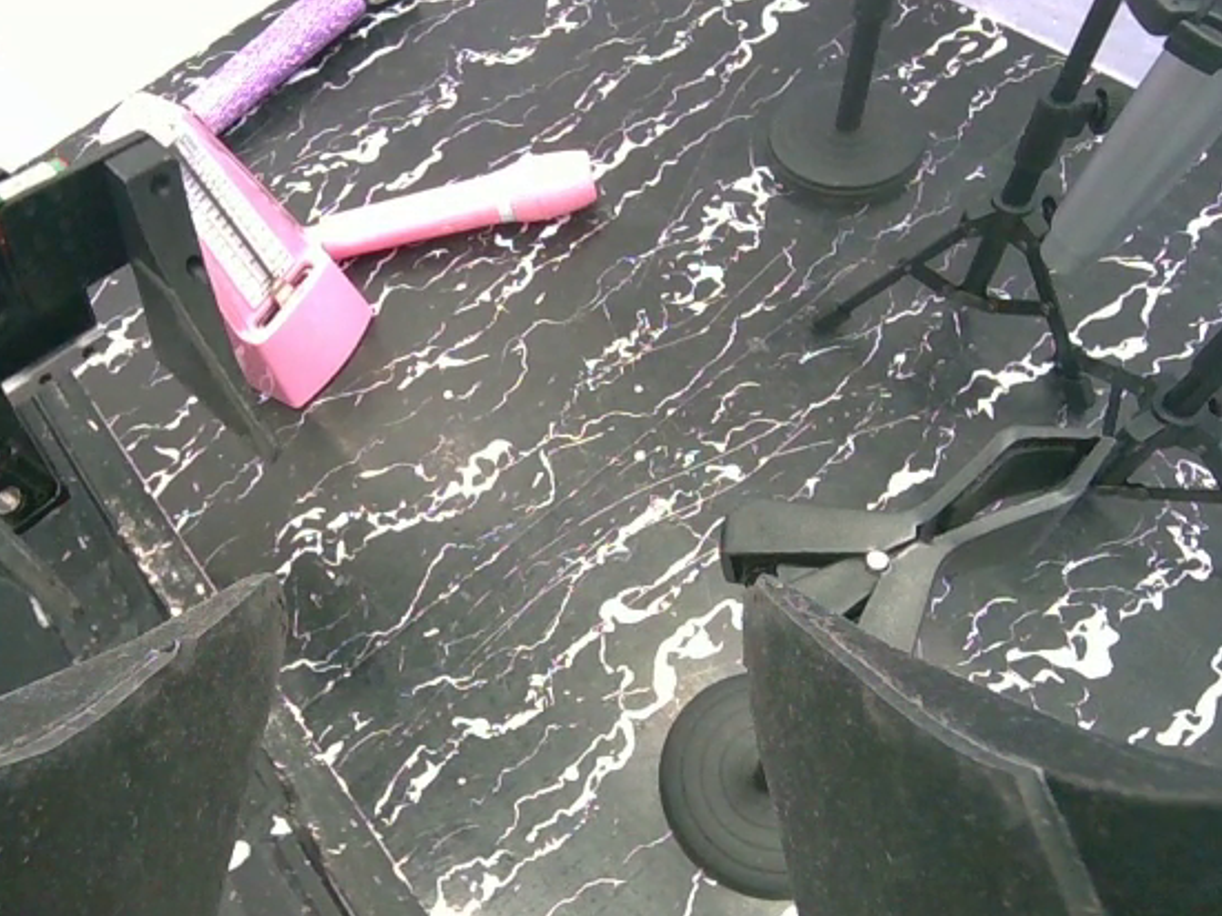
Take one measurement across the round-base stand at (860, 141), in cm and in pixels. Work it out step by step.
Real size ≈ 10.6 cm
Endpoints: (770, 141), (928, 141)
Size in the image = 928 - 770 = 158 px
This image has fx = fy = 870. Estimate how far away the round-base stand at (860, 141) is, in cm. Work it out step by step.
Distance from the camera = focal length · real size / size in the image = 870 · 10.6 / 158 = 58.4 cm
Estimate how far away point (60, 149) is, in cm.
77.6
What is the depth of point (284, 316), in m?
0.555
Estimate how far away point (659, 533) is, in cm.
51.4
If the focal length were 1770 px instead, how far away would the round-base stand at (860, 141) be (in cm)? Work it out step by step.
Distance from the camera = focal length · real size / size in the image = 1770 · 10.6 / 158 = 118.7 cm
